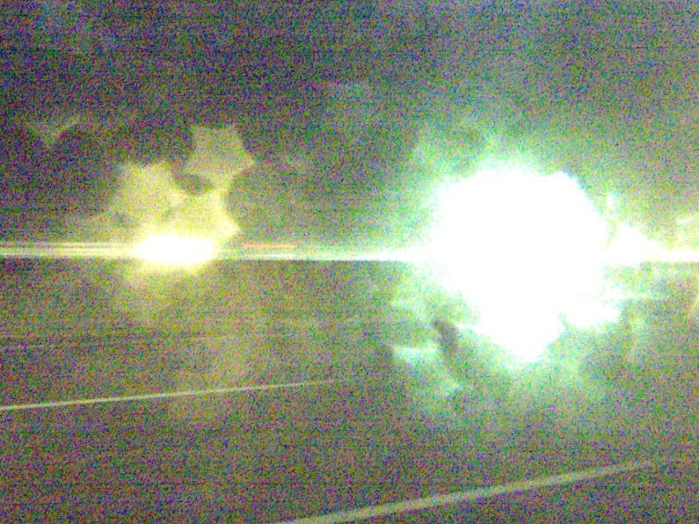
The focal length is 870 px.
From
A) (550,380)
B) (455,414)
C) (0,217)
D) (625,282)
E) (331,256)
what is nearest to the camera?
(455,414)

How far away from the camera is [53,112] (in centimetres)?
4406

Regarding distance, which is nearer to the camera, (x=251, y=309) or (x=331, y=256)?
(x=251, y=309)

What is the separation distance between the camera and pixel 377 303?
15887 millimetres

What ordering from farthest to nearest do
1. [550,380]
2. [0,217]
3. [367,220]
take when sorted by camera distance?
[367,220] → [0,217] → [550,380]

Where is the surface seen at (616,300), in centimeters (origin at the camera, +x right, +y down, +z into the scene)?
(586, 80, 1968)

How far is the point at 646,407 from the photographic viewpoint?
7.79 meters

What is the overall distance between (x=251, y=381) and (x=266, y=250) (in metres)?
8.08

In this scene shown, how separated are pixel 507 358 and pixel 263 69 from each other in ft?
147

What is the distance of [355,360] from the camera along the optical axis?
10051mm

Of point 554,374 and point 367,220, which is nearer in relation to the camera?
point 554,374

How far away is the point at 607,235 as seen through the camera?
27306 mm

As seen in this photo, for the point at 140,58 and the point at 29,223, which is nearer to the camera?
the point at 29,223

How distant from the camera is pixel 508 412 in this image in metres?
7.50

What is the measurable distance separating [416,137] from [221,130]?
19.4 m

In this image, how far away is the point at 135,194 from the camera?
44.5m

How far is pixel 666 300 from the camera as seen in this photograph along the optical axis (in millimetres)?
20380

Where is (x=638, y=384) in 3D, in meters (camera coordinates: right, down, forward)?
(2.86, 1.17, 8.93)

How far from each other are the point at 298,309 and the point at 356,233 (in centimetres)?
3429

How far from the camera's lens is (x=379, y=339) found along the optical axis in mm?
11963

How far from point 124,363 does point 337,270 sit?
6524mm

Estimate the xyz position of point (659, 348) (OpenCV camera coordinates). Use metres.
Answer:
(3.99, 1.08, 11.62)

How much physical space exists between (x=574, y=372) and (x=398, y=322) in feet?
19.7
